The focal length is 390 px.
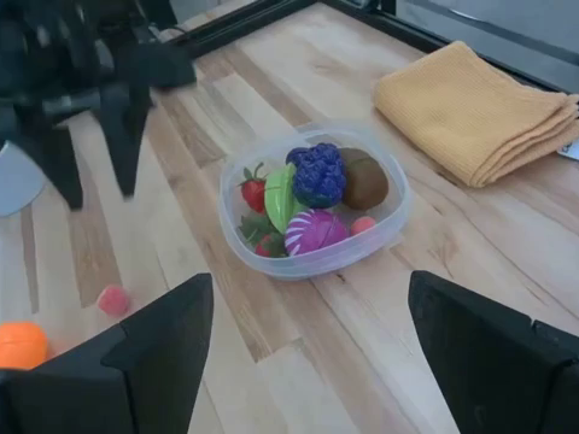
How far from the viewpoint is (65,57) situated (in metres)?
0.260

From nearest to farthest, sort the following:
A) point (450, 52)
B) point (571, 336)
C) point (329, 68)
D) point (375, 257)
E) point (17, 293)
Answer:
point (571, 336)
point (375, 257)
point (17, 293)
point (450, 52)
point (329, 68)

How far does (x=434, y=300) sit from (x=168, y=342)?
0.196 feet

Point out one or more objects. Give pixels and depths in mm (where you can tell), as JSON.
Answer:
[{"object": "clear tub", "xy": [313, 205]}, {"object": "folded orange cloth", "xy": [479, 106], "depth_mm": 429}, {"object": "strawberry", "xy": [252, 191], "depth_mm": 398}]

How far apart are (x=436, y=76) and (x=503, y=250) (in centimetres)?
22.9

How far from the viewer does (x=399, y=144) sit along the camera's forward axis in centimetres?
45.5

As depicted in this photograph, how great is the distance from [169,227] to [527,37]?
2.277m

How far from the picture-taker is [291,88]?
57.6cm

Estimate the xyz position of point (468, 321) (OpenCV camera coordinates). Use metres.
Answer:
(0.036, 0.021, 0.079)

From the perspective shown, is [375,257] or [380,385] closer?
[380,385]

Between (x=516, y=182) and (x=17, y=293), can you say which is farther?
(x=17, y=293)

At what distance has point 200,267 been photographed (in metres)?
0.396

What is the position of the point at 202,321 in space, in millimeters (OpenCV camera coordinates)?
(-21, 25, 91)

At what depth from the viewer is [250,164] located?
18.87 inches

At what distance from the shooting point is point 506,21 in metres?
2.178

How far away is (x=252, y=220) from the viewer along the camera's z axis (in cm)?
37.7

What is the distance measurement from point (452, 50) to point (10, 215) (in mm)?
608

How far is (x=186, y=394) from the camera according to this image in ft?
0.270
